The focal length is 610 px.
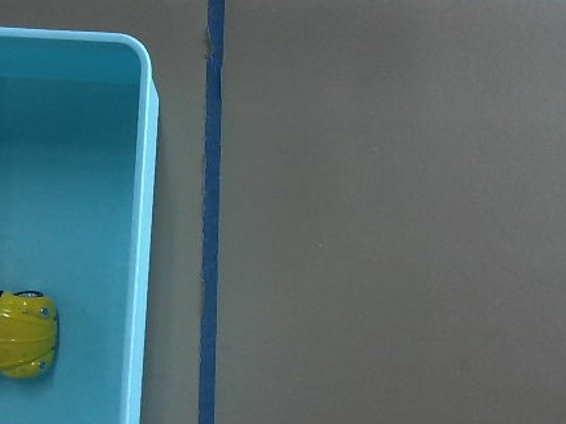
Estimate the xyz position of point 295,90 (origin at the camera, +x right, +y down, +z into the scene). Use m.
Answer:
(0.008, -0.075, 0.376)

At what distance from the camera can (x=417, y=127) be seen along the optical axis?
38.3 cm

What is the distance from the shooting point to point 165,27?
0.37 metres

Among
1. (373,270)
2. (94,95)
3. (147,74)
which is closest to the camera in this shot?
(147,74)

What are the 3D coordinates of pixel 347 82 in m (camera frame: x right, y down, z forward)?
(0.040, -0.080, 0.378)

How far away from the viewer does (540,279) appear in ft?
1.30

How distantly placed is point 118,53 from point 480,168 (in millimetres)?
231

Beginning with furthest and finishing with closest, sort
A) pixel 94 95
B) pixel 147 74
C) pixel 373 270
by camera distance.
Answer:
pixel 373 270 > pixel 94 95 > pixel 147 74

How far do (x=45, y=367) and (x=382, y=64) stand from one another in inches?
10.85

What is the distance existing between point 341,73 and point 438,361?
19.0 centimetres

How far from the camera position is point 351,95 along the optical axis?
0.38 meters

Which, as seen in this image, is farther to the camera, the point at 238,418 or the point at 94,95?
the point at 238,418

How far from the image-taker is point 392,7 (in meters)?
0.38

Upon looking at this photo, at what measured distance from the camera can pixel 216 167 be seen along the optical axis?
0.38m

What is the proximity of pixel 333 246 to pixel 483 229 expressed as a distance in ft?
0.31

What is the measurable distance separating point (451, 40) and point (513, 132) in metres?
0.07

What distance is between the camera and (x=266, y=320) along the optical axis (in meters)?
0.39

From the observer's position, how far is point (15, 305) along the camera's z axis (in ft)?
1.16

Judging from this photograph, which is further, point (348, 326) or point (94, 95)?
point (348, 326)

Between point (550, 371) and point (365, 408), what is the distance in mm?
119

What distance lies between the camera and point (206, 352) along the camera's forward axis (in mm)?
386

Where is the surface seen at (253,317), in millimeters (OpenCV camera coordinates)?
(-19, 66, 386)
